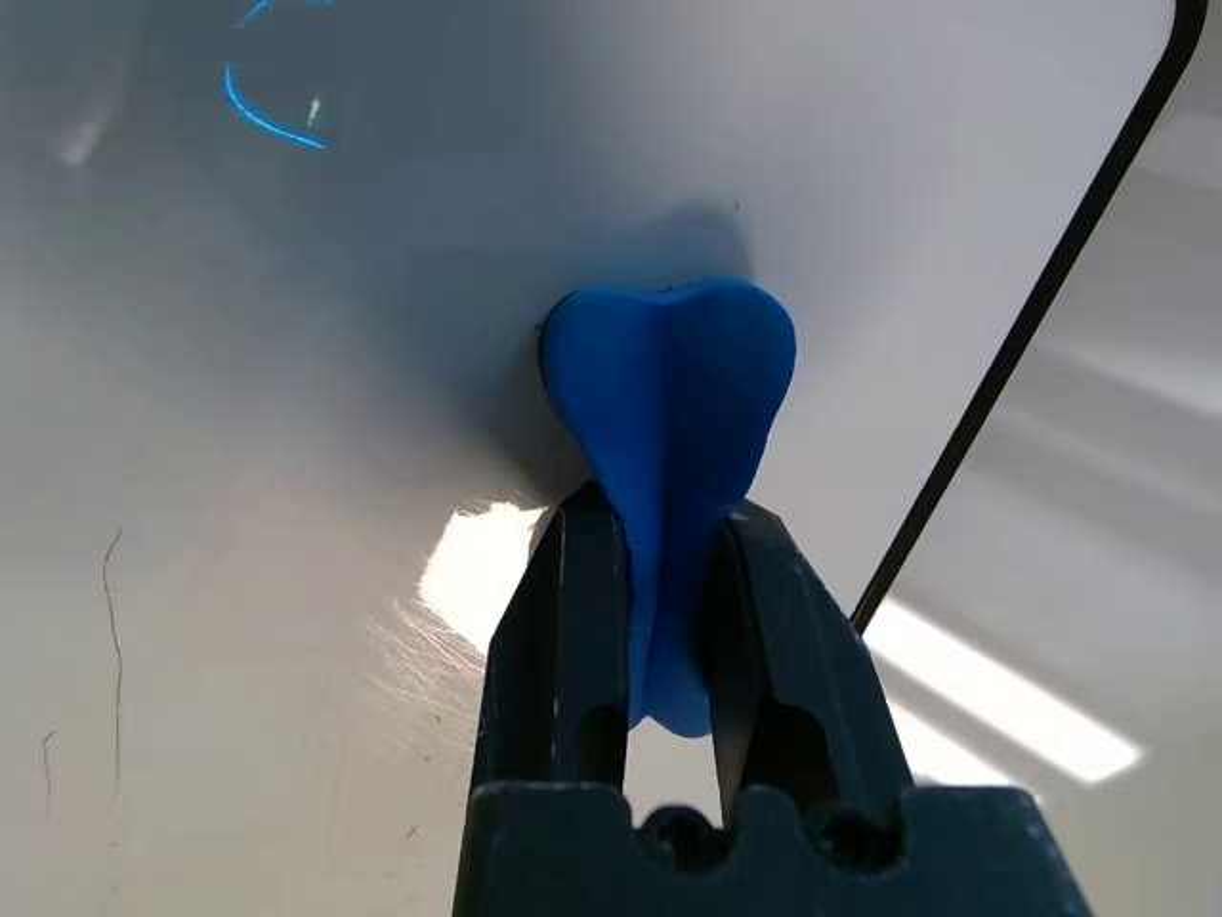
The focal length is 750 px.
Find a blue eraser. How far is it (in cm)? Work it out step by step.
Pixel: (669, 402)
Edge pixels: (669, 291), (669, 728)
Apparent size = 728 - 291 = 437 px
Physical size ~ 6.8 cm
Depth = focal length * physical size / apparent size = 750 * 6.8 / 437 = 11.7 cm
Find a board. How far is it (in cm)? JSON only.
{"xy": [289, 383], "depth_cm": 11.0}
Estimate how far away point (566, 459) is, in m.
0.132
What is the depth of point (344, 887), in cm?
16.3
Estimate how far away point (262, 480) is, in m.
0.116
